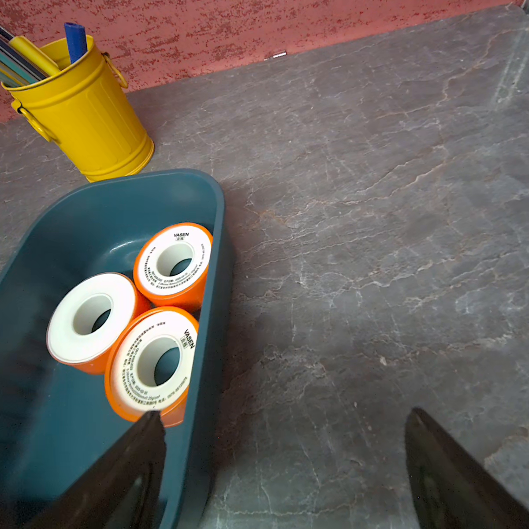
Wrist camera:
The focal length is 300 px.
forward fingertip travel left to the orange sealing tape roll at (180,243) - 6.6 in
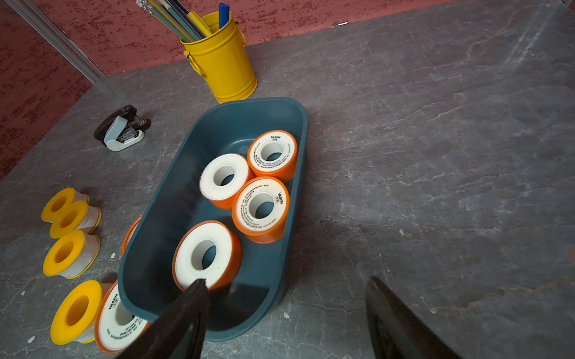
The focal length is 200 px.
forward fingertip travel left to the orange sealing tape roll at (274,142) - 8.1 in
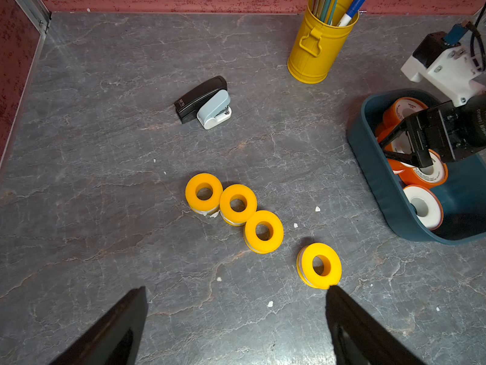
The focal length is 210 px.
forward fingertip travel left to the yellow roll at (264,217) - 7.5 in
